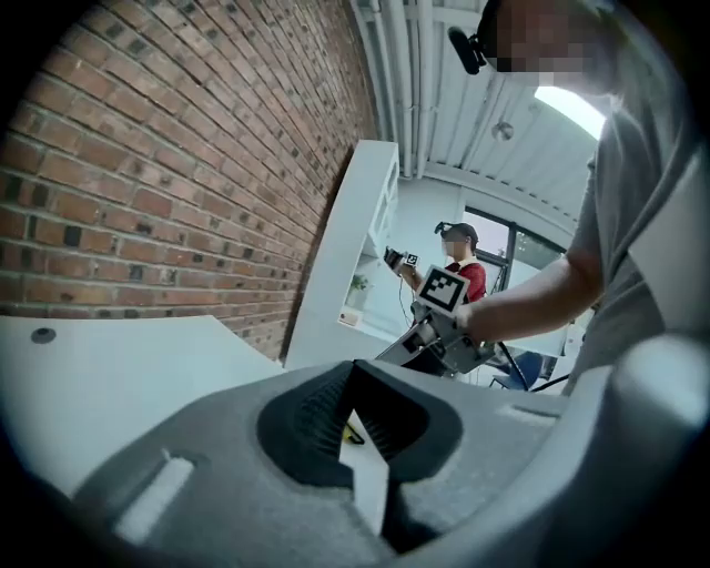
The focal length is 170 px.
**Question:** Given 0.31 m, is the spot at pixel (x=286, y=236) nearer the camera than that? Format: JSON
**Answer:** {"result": false}

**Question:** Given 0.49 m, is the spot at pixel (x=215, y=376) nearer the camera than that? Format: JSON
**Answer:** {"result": true}

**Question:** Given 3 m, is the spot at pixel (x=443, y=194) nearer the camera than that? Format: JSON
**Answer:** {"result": true}

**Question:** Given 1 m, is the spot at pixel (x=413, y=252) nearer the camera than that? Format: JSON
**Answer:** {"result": false}

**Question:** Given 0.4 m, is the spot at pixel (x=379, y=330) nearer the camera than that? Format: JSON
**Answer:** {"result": false}

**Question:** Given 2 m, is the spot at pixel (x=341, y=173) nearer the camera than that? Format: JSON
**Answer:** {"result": true}

